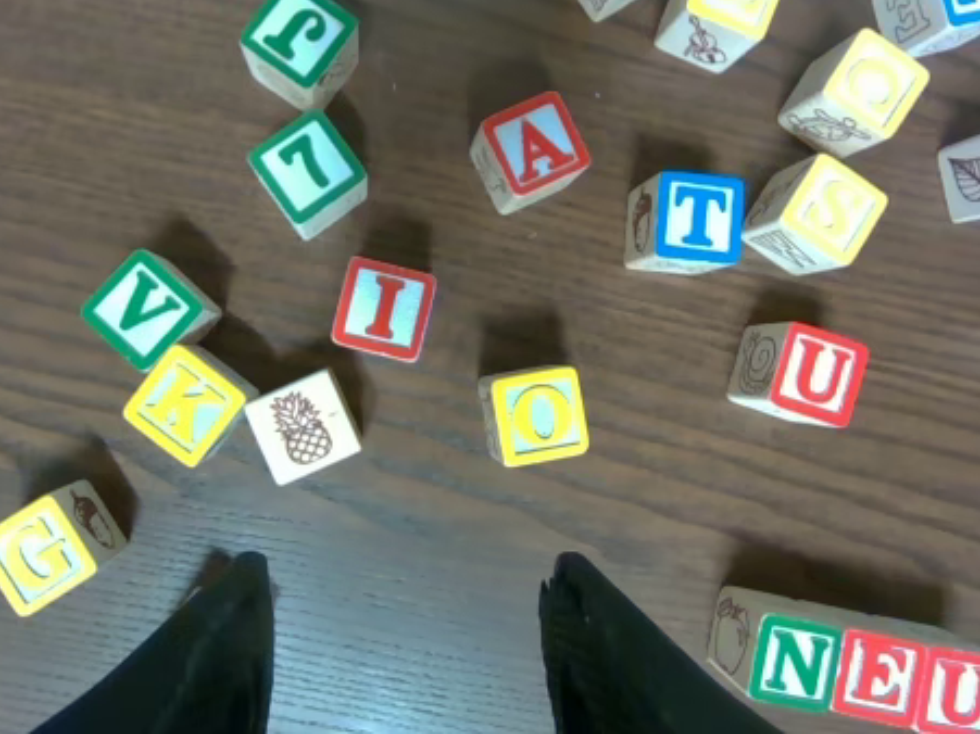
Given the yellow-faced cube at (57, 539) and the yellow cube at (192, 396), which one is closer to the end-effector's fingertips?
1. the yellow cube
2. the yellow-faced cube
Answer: 1
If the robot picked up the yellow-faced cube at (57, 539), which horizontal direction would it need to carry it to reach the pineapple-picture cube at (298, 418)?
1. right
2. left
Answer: 1
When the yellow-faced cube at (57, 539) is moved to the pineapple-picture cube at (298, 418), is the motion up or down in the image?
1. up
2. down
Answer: 1
